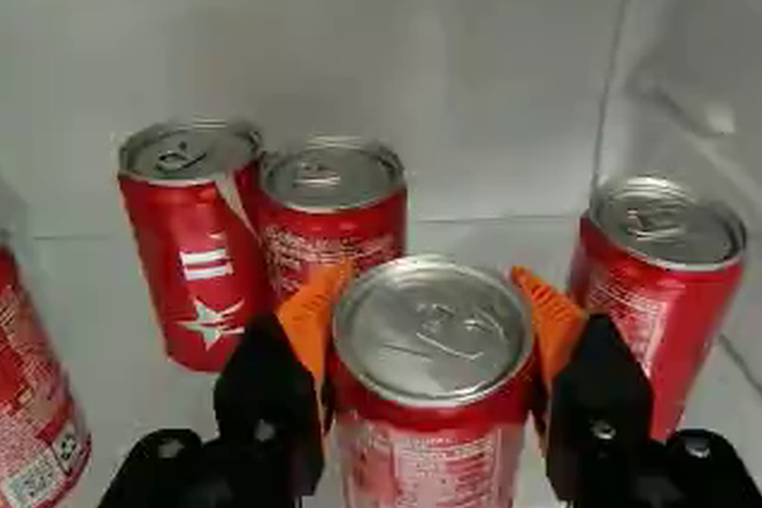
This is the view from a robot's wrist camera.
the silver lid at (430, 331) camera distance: 0.152 m
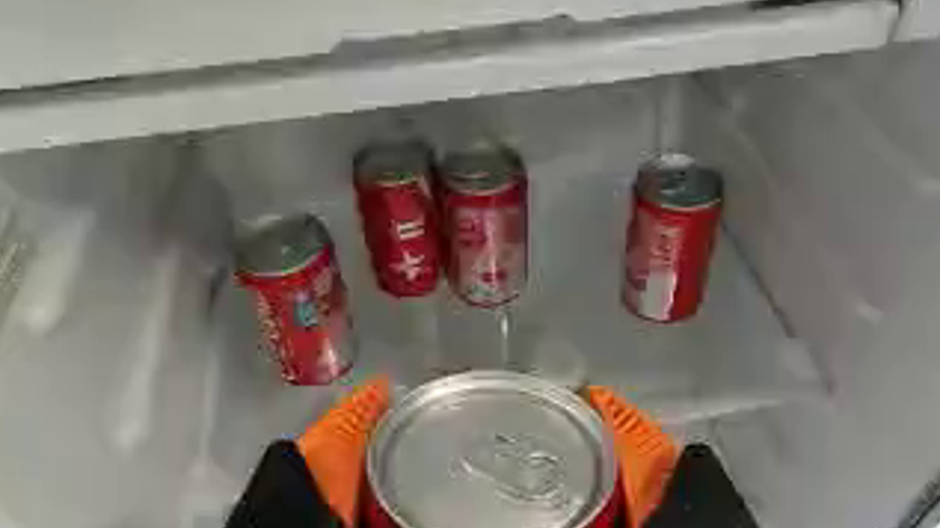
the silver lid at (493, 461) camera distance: 0.160 m
